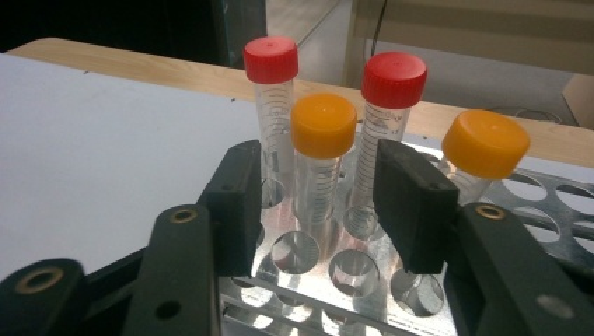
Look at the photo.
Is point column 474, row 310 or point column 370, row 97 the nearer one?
point column 474, row 310
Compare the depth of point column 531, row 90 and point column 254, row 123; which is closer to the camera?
point column 254, row 123
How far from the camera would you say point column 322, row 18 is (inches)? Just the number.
99.8
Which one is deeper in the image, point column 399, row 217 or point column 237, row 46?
point column 237, row 46
